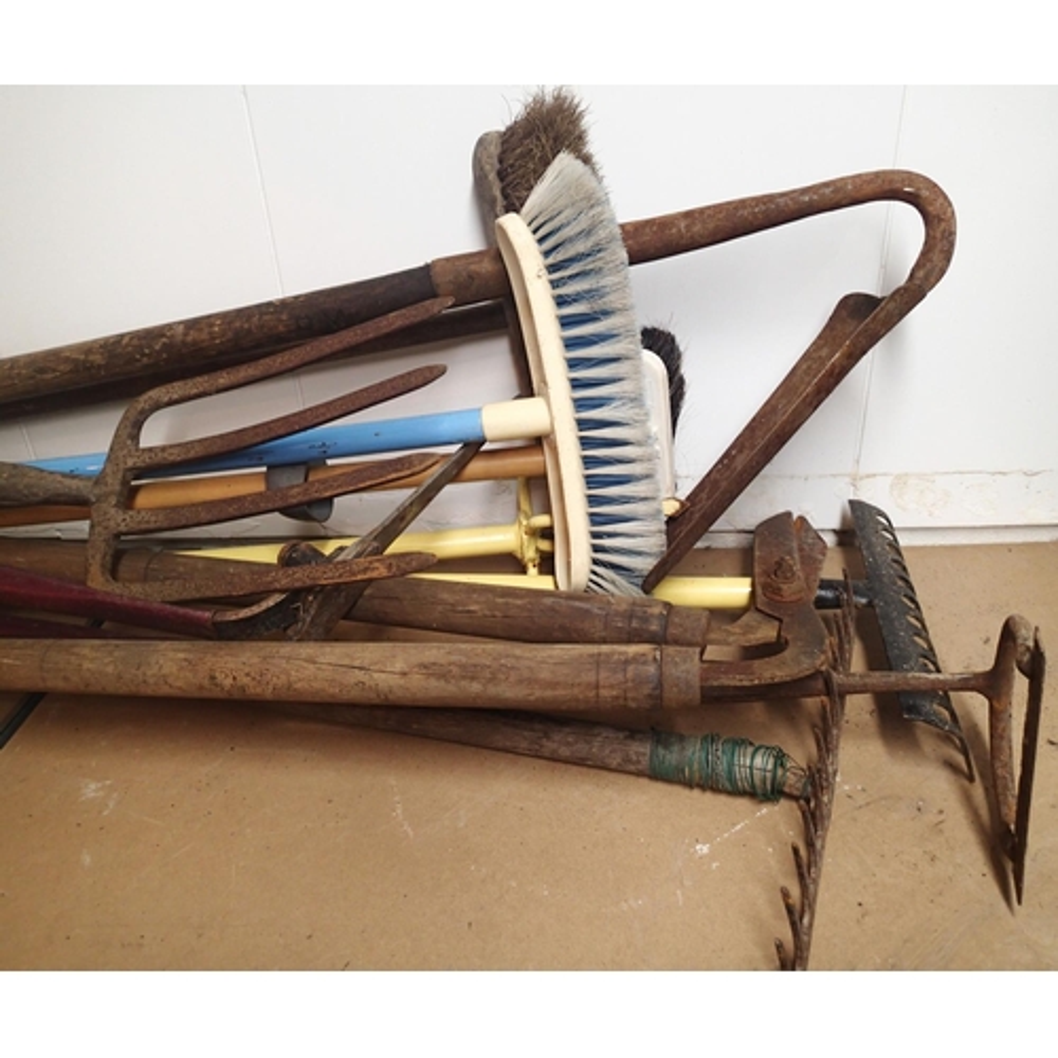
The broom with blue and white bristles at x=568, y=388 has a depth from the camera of 40 inches.
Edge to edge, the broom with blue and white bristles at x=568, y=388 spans 12 inches.
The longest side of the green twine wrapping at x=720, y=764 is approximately 4 inches.
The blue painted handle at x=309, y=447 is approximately 1 inch in width.
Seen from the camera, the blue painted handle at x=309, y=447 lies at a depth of 42 inches.
